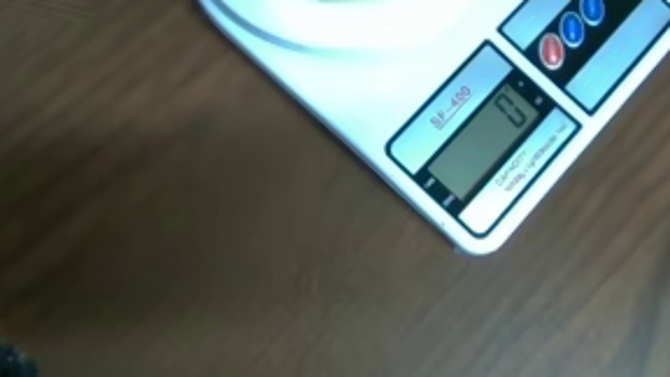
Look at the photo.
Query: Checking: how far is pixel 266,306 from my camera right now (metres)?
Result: 0.317 metres
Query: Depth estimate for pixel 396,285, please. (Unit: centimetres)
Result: 31.6 centimetres
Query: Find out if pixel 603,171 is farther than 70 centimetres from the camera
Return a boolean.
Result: false
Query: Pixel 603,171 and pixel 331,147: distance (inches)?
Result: 4.7 inches
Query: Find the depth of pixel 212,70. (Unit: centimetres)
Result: 34.3 centimetres
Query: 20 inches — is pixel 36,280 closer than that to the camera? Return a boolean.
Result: true
